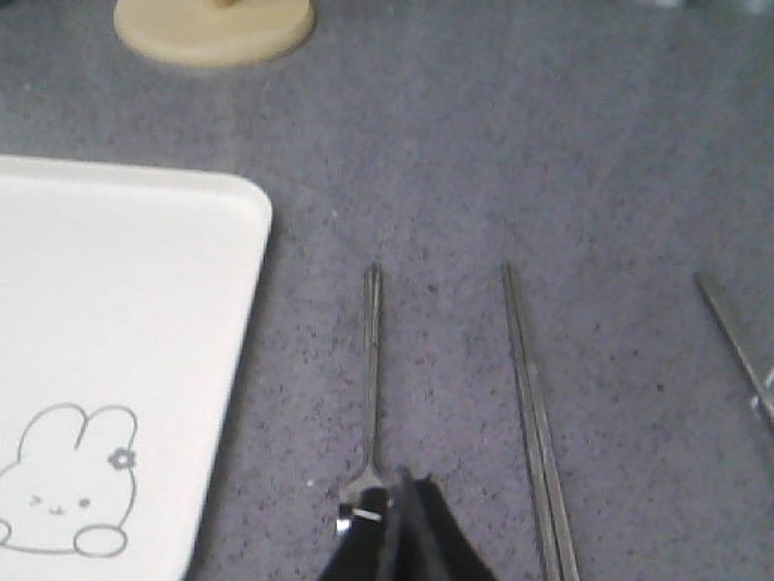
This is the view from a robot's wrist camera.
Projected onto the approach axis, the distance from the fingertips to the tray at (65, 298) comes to 0.263 metres.
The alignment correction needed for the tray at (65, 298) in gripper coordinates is 0.170 metres left and 0.041 metres down.
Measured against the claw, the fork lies left.
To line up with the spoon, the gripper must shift right.
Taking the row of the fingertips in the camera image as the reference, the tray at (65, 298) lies above it.
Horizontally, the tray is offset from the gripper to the left.
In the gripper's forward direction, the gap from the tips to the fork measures 0.244 metres.
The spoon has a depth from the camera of 0.351 metres.
